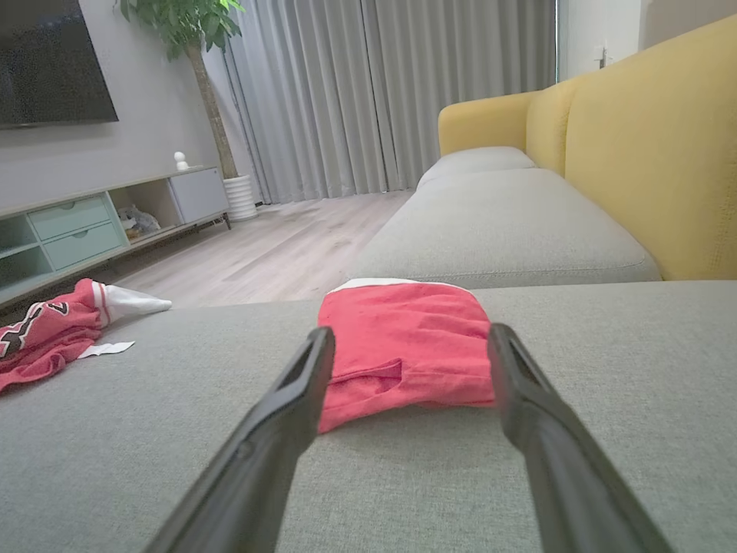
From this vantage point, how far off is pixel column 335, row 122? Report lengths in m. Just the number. 3.80
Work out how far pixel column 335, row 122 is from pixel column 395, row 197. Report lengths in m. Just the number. 0.99
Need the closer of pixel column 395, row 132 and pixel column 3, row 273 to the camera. pixel column 3, row 273
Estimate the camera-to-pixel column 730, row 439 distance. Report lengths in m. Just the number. 0.19
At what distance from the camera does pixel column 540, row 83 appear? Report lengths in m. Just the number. 3.22
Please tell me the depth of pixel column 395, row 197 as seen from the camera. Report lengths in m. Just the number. 3.49
